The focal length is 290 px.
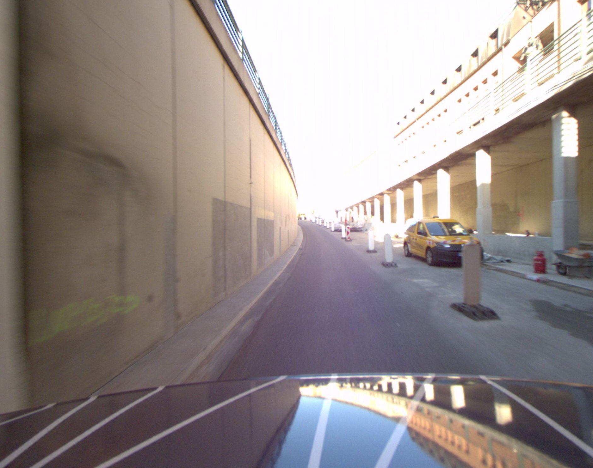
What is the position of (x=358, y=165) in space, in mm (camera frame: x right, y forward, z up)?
(17138, 75746, 18537)

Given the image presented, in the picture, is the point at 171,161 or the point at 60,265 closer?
the point at 60,265

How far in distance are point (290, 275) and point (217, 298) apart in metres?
4.50

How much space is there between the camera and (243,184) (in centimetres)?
763

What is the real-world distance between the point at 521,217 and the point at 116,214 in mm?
18984

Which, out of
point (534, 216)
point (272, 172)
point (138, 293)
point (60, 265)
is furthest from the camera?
point (534, 216)

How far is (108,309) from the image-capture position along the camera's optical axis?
3089 millimetres

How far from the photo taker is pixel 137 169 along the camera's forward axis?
349 centimetres

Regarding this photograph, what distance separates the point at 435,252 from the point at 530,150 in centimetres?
770

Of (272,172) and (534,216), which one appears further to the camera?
(534,216)

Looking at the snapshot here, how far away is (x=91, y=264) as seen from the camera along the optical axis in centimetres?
289

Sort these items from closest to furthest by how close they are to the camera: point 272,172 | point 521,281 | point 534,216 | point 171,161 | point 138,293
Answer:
1. point 138,293
2. point 171,161
3. point 521,281
4. point 272,172
5. point 534,216

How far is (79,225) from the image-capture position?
2.76 metres

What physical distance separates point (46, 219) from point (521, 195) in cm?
1955

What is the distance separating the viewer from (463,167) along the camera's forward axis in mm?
15481

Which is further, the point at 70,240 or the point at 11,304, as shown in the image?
the point at 70,240

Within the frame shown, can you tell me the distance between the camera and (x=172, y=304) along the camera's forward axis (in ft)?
13.9

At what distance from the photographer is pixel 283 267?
37.0 ft

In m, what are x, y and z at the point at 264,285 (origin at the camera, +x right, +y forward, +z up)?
(-0.80, 8.19, -1.41)

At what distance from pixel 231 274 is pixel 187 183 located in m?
2.64

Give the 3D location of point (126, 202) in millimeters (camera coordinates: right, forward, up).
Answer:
(-1760, 3323, 335)

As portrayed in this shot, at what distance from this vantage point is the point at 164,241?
13.3 ft

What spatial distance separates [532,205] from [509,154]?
401 centimetres
